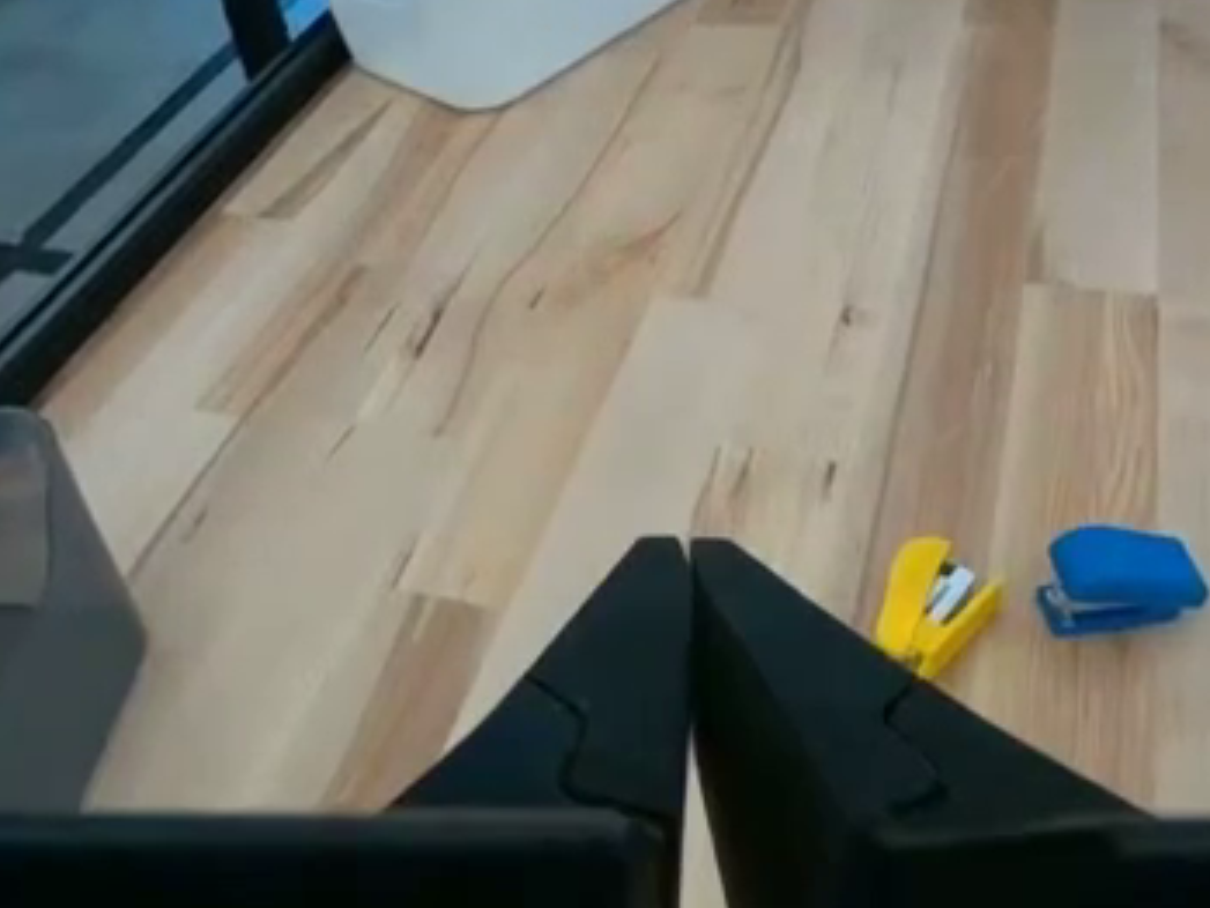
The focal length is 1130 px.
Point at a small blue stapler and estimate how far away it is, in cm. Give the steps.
Pixel: (1128, 580)
Edge pixels: (1055, 582), (1201, 582)
Apparent span = 1201 − 1055 = 146 px
Real span ≈ 3.8 cm
Distance = focal length × real span / apparent span = 1130 × 3.8 / 146 = 29.4 cm
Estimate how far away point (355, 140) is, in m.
0.552
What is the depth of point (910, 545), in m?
0.309
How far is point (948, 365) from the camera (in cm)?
38.1
